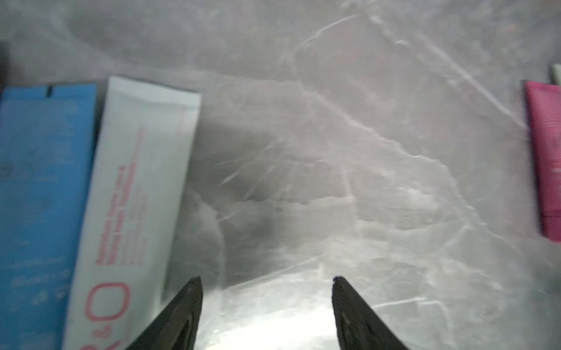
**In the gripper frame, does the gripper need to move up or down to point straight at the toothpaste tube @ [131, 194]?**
up

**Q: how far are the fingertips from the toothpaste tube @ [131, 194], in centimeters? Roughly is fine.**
9 cm

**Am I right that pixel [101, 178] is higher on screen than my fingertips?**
yes

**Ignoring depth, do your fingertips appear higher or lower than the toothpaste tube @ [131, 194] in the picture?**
lower

